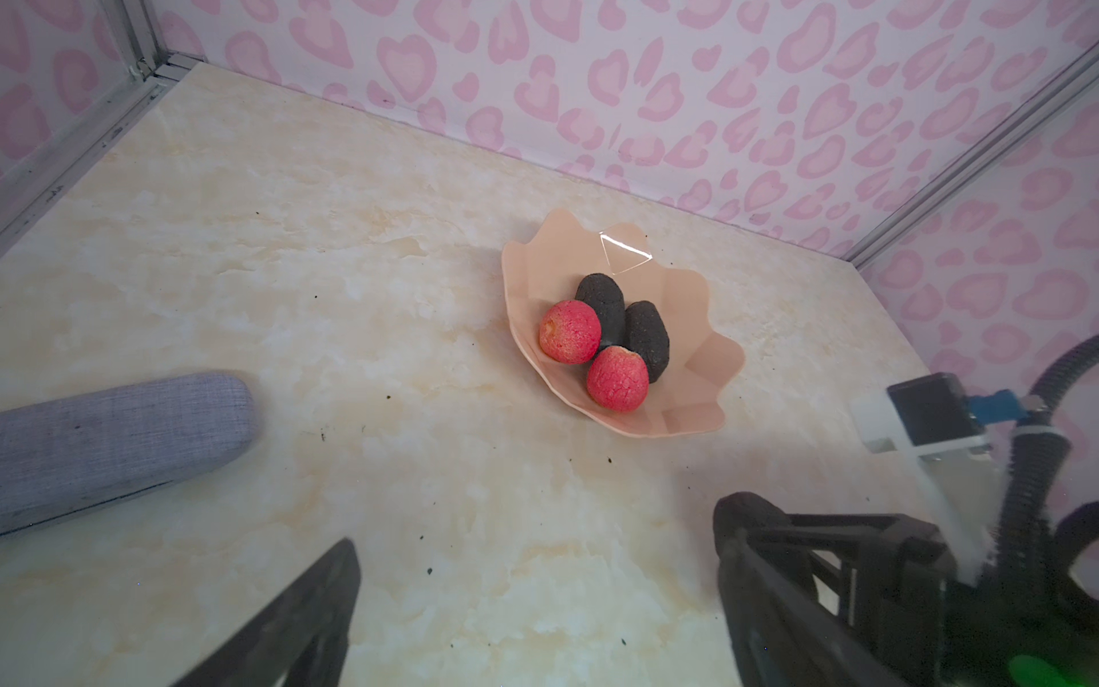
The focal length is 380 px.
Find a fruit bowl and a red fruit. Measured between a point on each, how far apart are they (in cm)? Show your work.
Fruit bowl: at (547, 265), depth: about 40.3 cm
Red fruit: at (570, 330), depth: about 32.5 cm
Gap in the image plane: about 6.8 cm
Depth gap = 40.3 - 32.5 = 7.8 cm
Straight-line distance = sqrt(gap in the image plane^2 + depth gap^2) = sqrt(6.8^2 + 7.8^2) = 10.3 cm
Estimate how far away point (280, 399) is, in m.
0.28
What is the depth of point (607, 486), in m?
0.33
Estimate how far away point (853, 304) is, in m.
0.68
